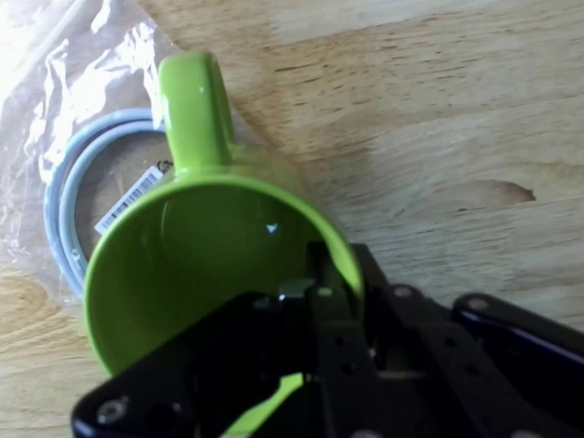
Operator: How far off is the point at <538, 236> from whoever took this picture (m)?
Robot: About 0.259 m.
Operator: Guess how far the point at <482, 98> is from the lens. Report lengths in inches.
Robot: Roughly 9.5 in from the viewpoint.
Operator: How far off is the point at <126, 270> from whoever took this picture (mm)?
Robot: Close to 167 mm.
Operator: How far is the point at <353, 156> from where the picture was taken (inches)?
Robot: I'd estimate 9.8 in.
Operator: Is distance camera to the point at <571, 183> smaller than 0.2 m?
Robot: No
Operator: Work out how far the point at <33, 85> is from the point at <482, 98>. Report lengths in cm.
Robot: Somewhere around 23.9 cm.
